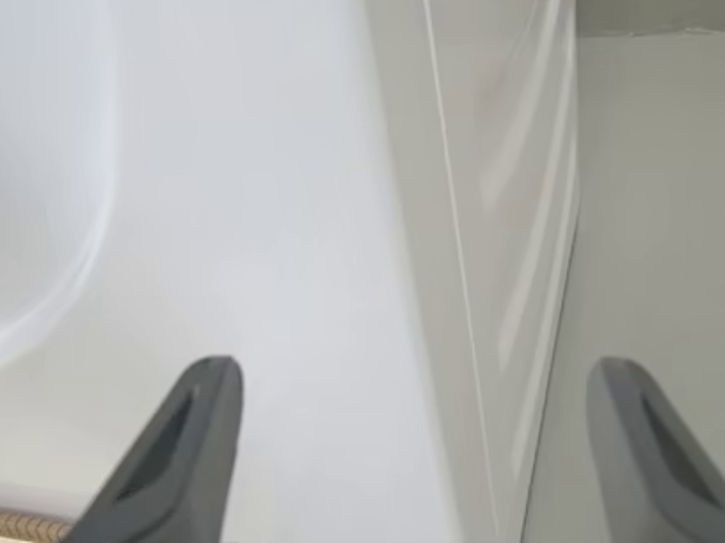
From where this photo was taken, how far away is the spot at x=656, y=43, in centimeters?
Roughly 89.2 cm
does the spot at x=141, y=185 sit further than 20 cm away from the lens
Yes
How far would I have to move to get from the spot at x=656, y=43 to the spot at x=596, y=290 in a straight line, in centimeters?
Roughly 38.5 cm
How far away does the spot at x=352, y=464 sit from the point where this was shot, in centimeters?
Roughly 32.0 cm
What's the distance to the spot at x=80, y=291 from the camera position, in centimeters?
Roughly 29.7 cm
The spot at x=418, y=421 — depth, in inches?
Roughly 11.4 in
